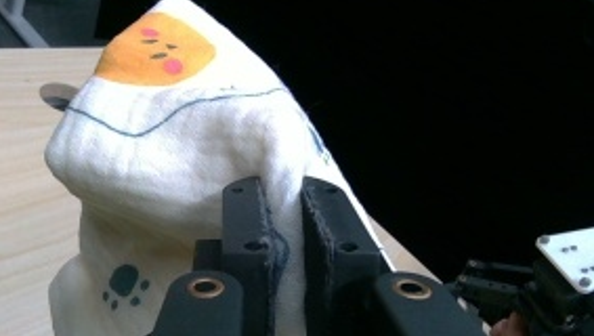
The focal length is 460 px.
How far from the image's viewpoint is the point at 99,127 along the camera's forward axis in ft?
0.370

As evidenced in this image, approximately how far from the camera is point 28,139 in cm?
35.6

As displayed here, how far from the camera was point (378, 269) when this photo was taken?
8.0 cm

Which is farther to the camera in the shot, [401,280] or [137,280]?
[137,280]

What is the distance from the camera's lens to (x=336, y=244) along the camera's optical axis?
80mm

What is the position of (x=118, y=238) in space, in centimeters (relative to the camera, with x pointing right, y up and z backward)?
(-5.6, -2.2, -13.5)

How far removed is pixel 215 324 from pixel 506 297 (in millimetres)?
410

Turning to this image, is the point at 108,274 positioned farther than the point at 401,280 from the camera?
Yes

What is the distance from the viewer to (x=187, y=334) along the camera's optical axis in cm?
5.8

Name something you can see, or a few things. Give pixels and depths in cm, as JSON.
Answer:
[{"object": "cloth", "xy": [160, 187], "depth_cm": 11.0}]

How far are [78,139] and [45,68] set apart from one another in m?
0.397

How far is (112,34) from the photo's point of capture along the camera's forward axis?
5.032 feet

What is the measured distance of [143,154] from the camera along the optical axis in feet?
0.365

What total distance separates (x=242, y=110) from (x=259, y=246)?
42 millimetres

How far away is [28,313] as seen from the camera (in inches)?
9.92

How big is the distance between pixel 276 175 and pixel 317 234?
0.022 m

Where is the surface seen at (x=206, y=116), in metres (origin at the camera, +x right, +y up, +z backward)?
(-0.023, 0.013, -0.113)

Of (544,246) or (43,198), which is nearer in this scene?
(43,198)
